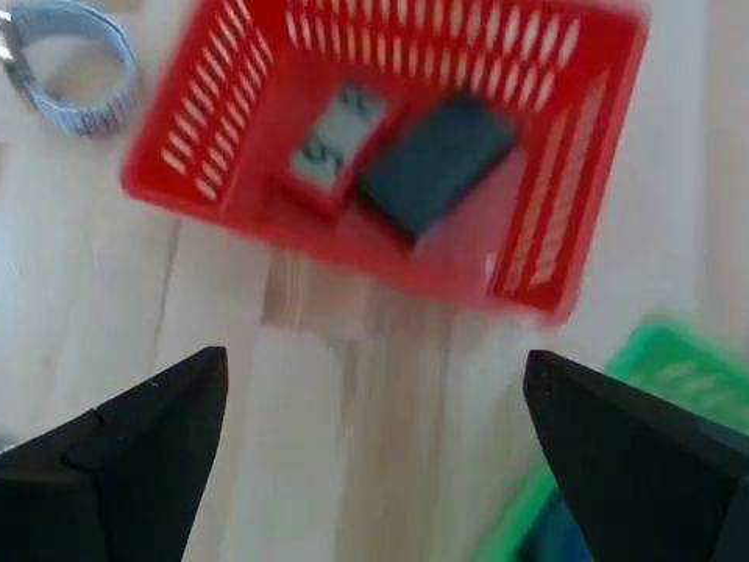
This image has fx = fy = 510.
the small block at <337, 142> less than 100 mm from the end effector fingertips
No
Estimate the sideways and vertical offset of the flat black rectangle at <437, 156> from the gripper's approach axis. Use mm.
The gripper should go 32 mm to the right and 32 mm up.
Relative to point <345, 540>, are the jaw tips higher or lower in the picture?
The jaw tips are higher in the picture.
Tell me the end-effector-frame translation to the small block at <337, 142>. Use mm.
The fingertips will meet the small block at <337, 142> after a gripper-frame move of 8 mm to the left, 37 mm up and 125 mm forward.
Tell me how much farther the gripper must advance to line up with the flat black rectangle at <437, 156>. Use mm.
About 113 mm along the axis.
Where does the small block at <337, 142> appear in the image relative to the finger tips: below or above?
In the image, the small block at <337, 142> is above the finger tips.
